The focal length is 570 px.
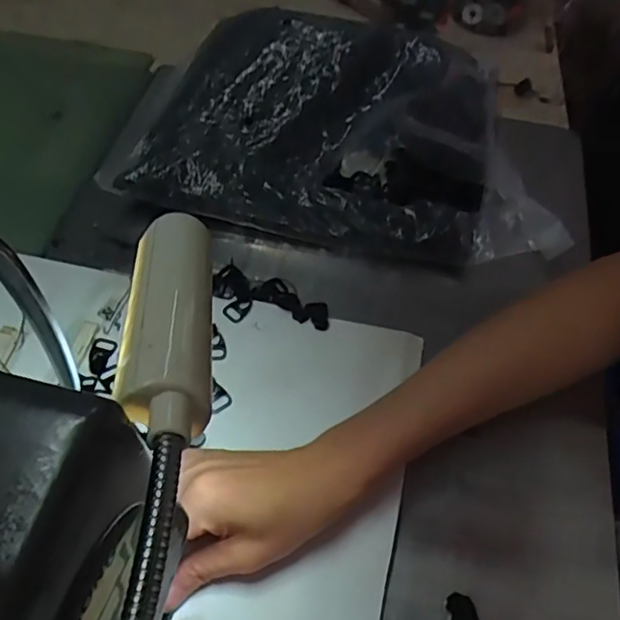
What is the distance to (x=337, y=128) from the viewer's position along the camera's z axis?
0.471m

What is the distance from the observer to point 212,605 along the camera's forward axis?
303 millimetres

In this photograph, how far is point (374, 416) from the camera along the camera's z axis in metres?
0.327

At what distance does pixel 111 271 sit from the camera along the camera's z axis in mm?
421

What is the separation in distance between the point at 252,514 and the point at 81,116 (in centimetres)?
39.3

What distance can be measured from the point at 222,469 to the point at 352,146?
29.6 cm

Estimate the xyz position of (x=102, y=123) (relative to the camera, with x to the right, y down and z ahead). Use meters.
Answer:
(-0.182, -0.163, 0.505)

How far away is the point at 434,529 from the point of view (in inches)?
12.93

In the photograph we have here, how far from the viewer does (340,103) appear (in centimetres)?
47.9

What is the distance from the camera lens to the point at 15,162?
1.602 ft

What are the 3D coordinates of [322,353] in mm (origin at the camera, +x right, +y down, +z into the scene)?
(9, 29, 386)

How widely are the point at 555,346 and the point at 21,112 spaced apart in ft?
1.582

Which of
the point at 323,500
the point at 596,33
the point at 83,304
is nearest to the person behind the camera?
the point at 323,500

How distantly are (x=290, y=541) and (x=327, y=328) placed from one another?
0.495 feet

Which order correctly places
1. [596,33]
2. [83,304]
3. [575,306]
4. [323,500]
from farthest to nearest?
[596,33], [83,304], [575,306], [323,500]

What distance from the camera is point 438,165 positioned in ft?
1.415

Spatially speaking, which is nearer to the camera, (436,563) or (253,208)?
(436,563)

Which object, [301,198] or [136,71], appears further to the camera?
[136,71]

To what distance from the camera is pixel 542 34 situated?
65.8 cm

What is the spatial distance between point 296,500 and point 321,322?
140 mm

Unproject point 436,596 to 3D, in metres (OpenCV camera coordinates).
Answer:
(0.069, 0.156, 0.308)

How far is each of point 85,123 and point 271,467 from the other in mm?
365

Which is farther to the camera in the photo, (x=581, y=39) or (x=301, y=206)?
(x=581, y=39)
